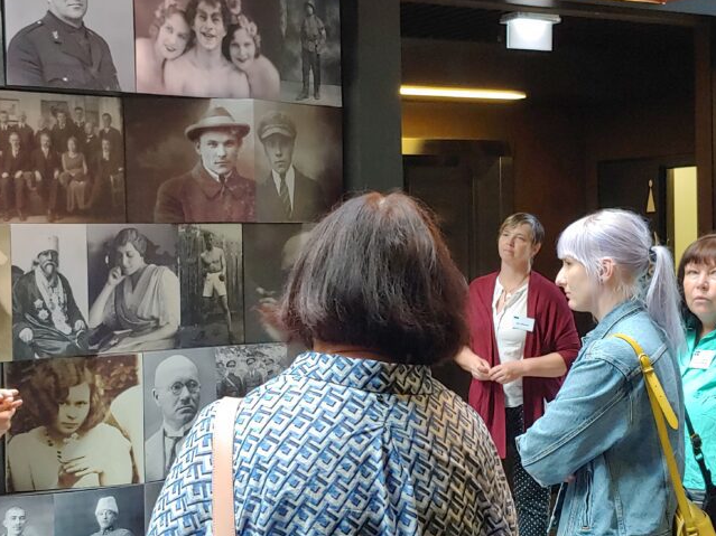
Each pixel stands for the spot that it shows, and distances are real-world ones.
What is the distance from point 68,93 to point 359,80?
4.48 ft

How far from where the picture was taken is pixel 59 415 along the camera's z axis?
159 inches

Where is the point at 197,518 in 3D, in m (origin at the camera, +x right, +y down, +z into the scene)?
(-0.22, 0.35, 1.43)

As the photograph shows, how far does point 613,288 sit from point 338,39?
2.35 m

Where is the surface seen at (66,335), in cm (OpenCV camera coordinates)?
(-116, 27, 405)

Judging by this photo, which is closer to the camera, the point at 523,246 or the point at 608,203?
the point at 523,246

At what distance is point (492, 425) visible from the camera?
4.96 m

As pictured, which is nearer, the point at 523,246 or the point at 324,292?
the point at 324,292

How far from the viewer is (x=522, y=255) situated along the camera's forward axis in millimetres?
5224

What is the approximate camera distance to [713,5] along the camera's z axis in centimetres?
596

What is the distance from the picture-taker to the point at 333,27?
4766 mm

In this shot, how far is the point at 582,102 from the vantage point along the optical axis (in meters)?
8.83

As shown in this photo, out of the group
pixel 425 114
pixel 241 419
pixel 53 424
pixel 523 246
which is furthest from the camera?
pixel 425 114

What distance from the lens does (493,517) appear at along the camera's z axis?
162 centimetres

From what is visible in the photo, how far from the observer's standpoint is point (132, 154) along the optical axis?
4211mm

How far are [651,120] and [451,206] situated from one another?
1.88m

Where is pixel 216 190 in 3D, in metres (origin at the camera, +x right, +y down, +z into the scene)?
(-0.61, -0.33, 4.42)

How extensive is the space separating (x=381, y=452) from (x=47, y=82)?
117 inches

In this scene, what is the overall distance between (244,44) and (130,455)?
183 cm

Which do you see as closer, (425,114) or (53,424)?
(53,424)

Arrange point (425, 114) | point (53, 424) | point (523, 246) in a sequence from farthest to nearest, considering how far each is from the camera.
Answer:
point (425, 114) > point (523, 246) > point (53, 424)

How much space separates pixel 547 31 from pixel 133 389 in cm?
300

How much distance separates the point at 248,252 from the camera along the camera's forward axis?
4522 millimetres
